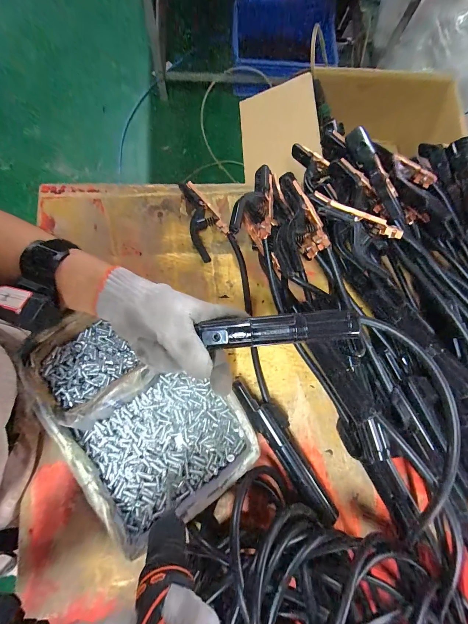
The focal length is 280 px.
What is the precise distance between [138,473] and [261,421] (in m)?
0.151

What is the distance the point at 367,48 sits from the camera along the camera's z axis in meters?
1.479

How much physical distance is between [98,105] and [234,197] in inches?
42.77

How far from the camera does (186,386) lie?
0.329 m

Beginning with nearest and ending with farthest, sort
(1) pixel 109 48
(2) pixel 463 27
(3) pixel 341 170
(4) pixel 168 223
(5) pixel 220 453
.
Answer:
1. (5) pixel 220 453
2. (3) pixel 341 170
3. (4) pixel 168 223
4. (1) pixel 109 48
5. (2) pixel 463 27

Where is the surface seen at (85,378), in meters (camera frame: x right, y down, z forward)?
(-0.174, 0.078, 0.326)

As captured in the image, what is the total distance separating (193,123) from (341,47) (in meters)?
1.023

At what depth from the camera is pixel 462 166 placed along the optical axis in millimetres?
378

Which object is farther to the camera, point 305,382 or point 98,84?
point 98,84

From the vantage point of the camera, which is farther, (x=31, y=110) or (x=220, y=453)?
(x=31, y=110)

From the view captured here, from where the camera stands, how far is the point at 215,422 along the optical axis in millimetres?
325

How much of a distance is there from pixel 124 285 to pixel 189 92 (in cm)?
131.6

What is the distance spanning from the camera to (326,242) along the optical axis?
350 mm

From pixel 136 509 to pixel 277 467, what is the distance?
0.561 ft

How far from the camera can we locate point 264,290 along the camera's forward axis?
0.401m

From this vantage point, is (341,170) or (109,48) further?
(109,48)

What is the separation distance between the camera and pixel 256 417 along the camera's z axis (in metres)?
0.340

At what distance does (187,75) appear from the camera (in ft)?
3.904

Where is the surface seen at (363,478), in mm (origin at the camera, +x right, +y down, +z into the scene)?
(171, 220, 366)

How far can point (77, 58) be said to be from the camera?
1024mm

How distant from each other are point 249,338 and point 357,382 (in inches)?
6.08

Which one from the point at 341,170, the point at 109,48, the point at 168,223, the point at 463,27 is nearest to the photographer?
the point at 341,170

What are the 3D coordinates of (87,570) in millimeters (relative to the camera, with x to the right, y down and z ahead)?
(-167, 296, 318)
